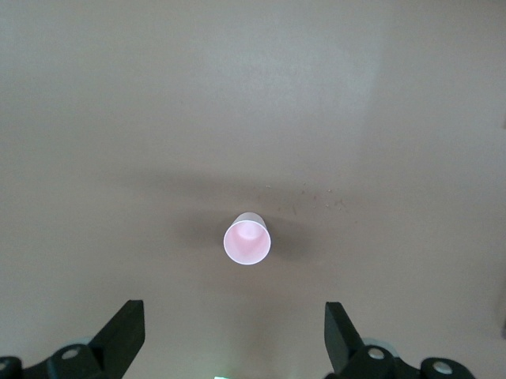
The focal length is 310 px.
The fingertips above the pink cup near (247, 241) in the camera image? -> no
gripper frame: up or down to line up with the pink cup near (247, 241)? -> down
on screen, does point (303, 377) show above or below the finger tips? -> below
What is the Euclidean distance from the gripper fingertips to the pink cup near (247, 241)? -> approx 0.392 metres
